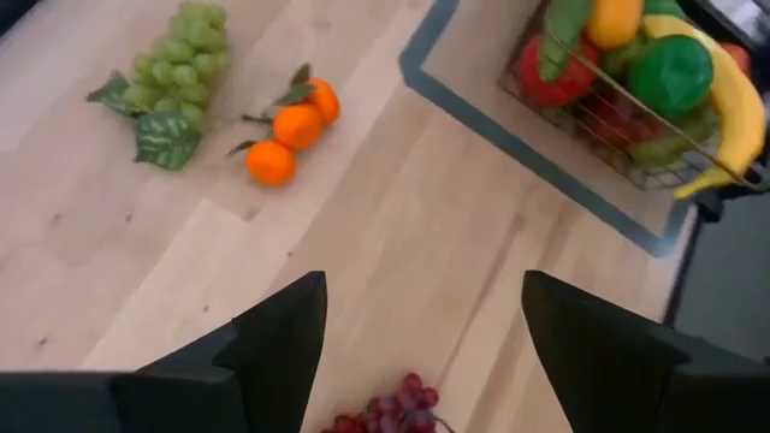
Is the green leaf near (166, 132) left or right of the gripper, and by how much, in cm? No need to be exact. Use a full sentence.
The sideways correction needed to align the end effector with the green leaf near (166, 132) is 19 cm left.
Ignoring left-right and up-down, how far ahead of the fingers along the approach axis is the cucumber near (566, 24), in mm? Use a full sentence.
Counting only the direction the gripper points, the cucumber near (566, 24) is ahead of the jaw tips by 305 mm.
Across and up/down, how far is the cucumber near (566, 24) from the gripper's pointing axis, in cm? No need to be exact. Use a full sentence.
It's 15 cm right and 10 cm up in the gripper's frame.
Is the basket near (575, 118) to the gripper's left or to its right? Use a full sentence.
Aligning the TCP with the basket near (575, 118) requires a shift to the right.
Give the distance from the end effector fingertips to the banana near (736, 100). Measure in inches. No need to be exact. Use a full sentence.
The Euclidean distance from the gripper fingertips to the banana near (736, 100) is 17 in.
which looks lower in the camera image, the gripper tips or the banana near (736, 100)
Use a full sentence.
In the camera image, the gripper tips appear lower than the banana near (736, 100).
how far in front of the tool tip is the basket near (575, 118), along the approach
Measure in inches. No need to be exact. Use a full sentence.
Along the gripper's pointing direction, the basket near (575, 118) lies ahead of the fingertips by 15 in.
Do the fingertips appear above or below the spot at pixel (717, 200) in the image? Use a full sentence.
The fingertips appear below the spot at pixel (717, 200) in the image.
